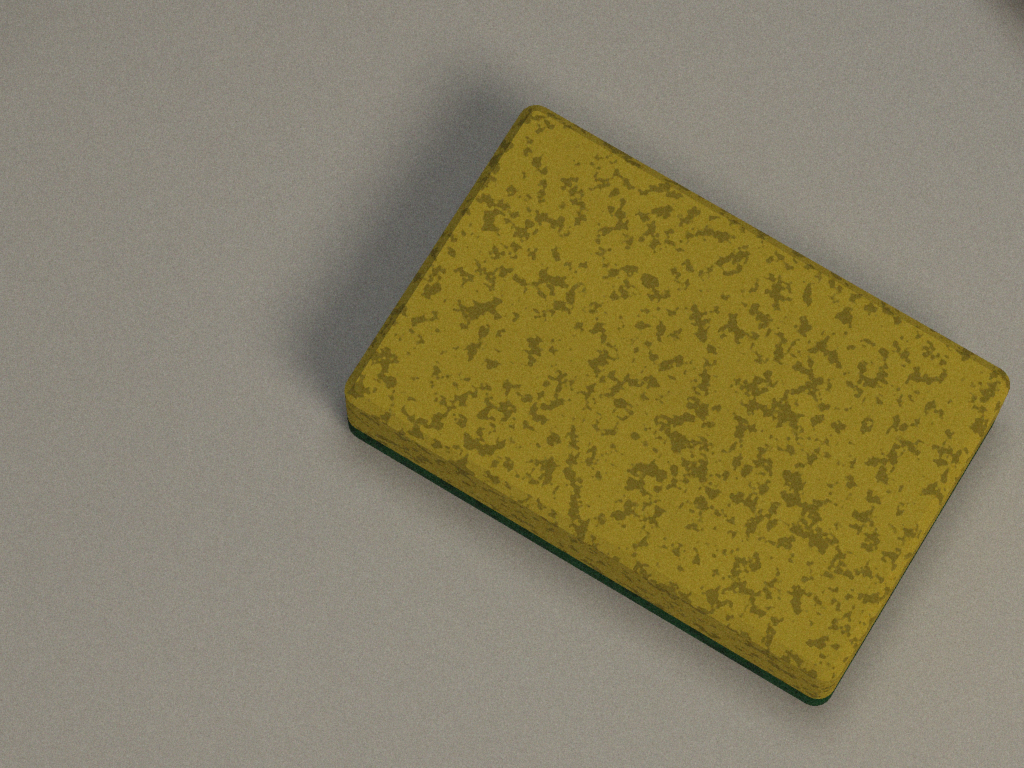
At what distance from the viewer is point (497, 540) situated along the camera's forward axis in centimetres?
79.0

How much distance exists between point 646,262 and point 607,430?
36mm

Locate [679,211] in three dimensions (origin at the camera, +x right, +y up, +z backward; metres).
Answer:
(0.034, 0.035, -0.782)

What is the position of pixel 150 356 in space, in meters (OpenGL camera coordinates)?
(-0.075, 0.006, -0.801)

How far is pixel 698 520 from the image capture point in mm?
764

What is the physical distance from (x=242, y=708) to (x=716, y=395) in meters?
0.115

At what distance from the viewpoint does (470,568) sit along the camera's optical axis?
788 millimetres

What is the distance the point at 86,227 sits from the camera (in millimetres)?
808

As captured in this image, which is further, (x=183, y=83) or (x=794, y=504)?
(x=183, y=83)

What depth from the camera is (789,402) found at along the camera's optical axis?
0.771 meters

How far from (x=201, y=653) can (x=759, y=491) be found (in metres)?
0.118

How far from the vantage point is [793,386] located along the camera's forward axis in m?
0.772

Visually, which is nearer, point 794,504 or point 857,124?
point 794,504

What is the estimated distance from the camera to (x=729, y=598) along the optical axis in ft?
2.491

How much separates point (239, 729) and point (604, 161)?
0.137m

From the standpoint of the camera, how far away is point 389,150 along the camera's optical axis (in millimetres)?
814
